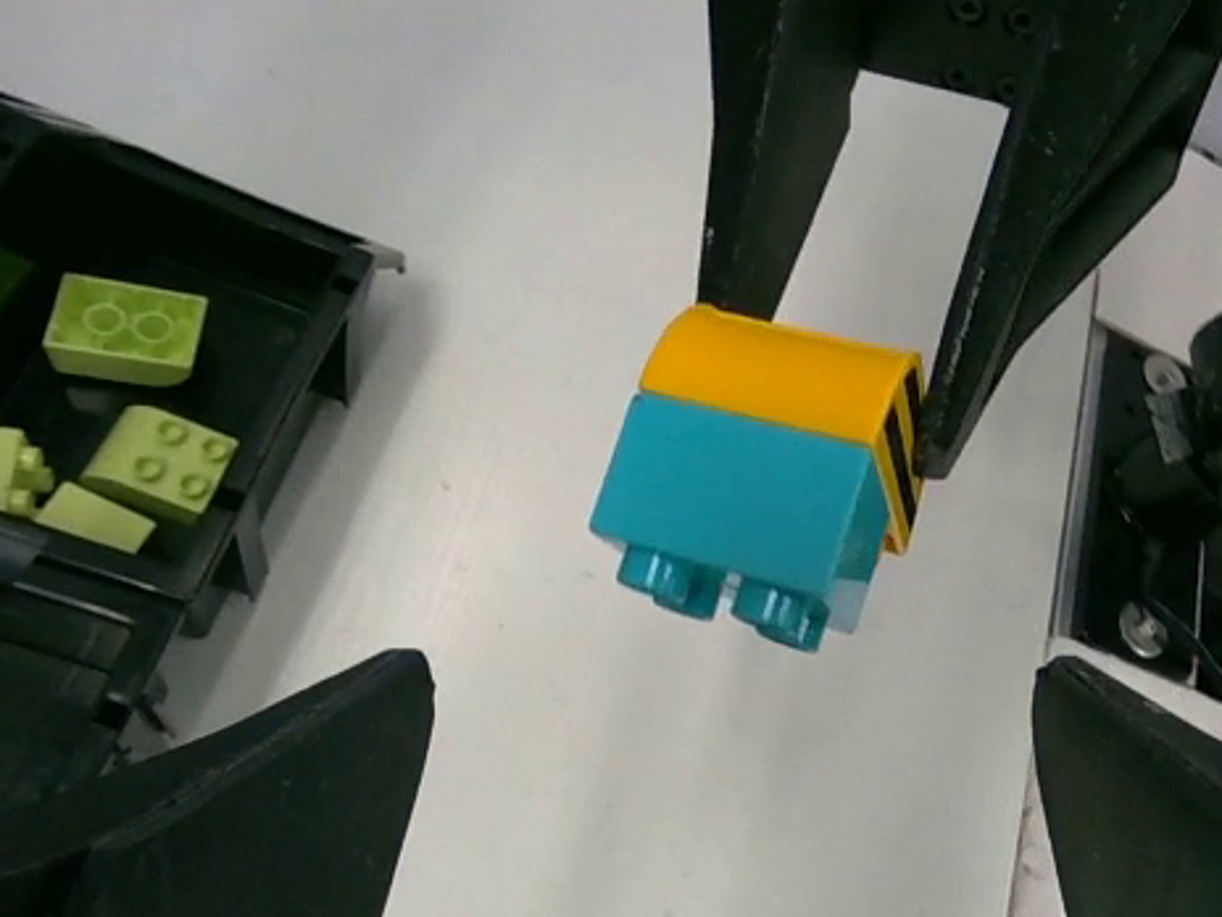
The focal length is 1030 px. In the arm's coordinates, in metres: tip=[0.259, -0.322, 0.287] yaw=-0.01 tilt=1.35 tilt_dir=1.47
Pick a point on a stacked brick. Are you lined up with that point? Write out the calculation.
Stacked brick: pixel (759, 491)
Going straight down, the gripper lands at: (723, 675)
Error right in the picture ≈ -0.008 m, after correcting for the viewing angle (in raw pixels, the point is right of the landing spot)
Error up in the picture ≈ 0.011 m
Picture right, in the arm's axes = (cos(yaw), sin(yaw)) = (cos(-0.01), sin(-0.01)) = (1.000, -0.010)
Picture up, in the arm's axes = (-sin(yaw), cos(yaw)) = (0.010, 1.000)
Move = error right × picture right + error up × picture up = -0.008 × (1.000, -0.010) + 0.011 × (0.010, 1.000) = (-0.008, 0.011) m
Target = tip + move = (0.259, -0.322) + (-0.008, 0.011) = (0.251, -0.311) m
Length of the move = √((-0.008)² + 0.011²) = 0.014 m
Lined up (within 0.02 m)? 0.014 < 0.02, so yes
